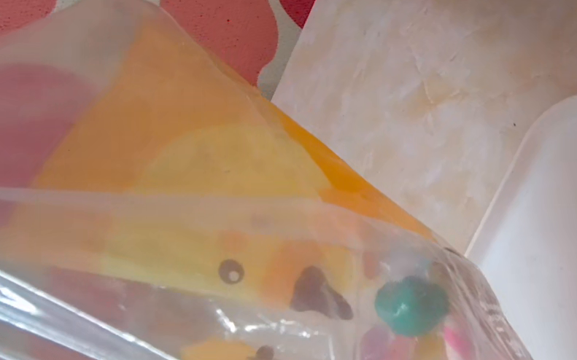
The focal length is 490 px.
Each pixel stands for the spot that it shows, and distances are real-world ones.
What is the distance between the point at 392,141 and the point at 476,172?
95mm

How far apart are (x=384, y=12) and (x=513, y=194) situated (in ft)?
0.785

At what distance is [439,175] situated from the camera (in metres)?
0.316

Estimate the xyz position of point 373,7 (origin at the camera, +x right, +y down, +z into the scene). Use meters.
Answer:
(0.081, -0.145, 0.458)

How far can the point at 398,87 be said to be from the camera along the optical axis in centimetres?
38.7

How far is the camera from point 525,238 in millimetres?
238

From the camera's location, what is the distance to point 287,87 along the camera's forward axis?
57.4 cm

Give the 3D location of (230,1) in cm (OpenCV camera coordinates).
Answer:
(-5.2, -18.0, 60.4)

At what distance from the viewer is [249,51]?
0.631 m

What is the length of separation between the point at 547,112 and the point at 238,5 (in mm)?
434

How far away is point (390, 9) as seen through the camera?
0.431 metres

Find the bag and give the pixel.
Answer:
[162, 279]

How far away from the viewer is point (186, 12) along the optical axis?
0.597m

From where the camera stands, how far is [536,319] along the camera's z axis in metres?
0.219
